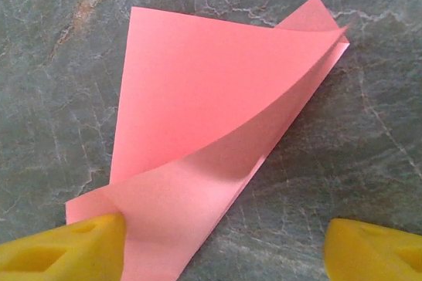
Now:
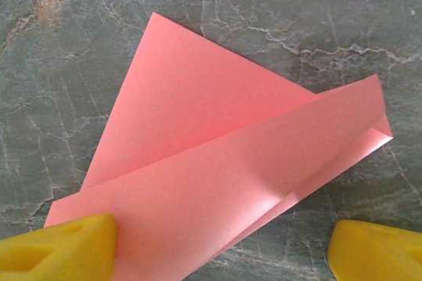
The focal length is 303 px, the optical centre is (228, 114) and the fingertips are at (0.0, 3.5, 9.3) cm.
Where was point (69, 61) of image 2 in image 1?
[98, 60]
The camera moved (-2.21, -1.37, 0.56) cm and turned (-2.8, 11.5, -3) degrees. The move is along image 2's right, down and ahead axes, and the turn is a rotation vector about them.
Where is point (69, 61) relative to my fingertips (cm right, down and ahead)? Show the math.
Same point in image 1: (98, 60)
Lens distortion: small
Corrected for the turn = (98, 60) rotated by (2.8, -11.5, 3) degrees = (20, 28)
Parallax in x = 20 - 69 = -49 px
Pixels from centre = 20 - 228 = -208 px
Depth = (focal length * move right - pixels from centre * move ahead) / parallax = (303 * (-2.21) - (-208) * 0.56) / (-49) = (-669.63 - (-116.48)) / (-49) = -553.15 / (-49) = 11.3 cm
Right of the camera = (x - centre x) * depth / focal length = (69 - 228) * 11.3 / 303 = -5.9 cm
Down from the camera = (y - centre y) * depth / focal length = (61 - 114) * 11.3 / 303 = -2.0 cm
From the fingertips = (right, down, depth) - fingertips = (-5.9, -2.0, 11.3) - (0.0, 3.5, 9.3) = (-5.9, -5.5, 2.0) cm
If I closed now, would that point be between the fingertips? no
